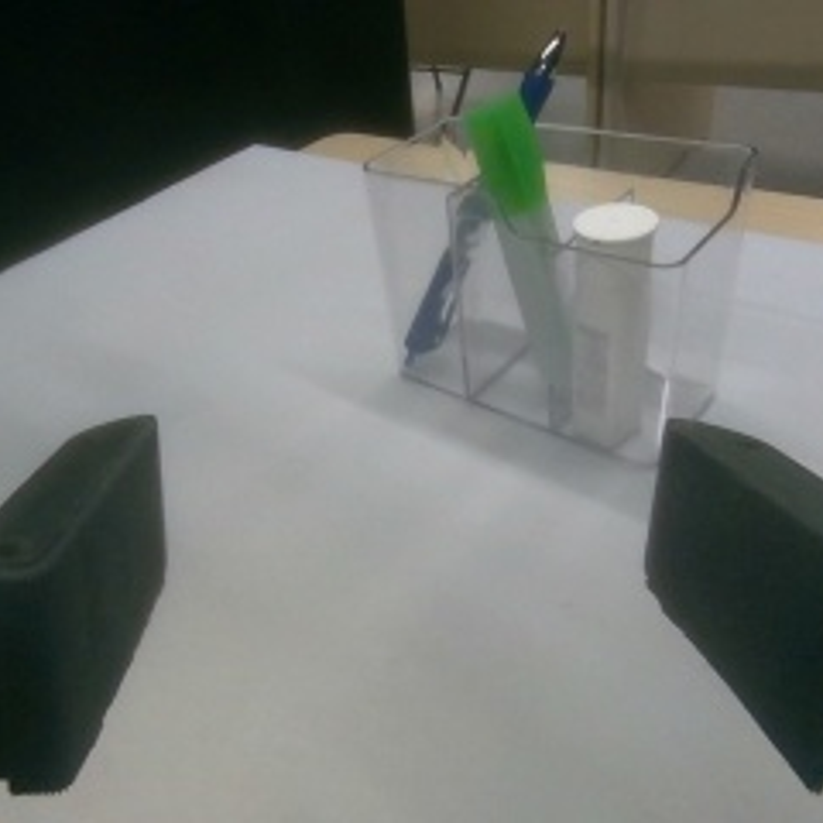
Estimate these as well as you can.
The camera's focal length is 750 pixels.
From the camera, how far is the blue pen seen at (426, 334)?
Roughly 32.1cm.
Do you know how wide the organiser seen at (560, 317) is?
About 12.9cm across.
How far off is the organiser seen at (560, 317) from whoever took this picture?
26.2cm, roughly.
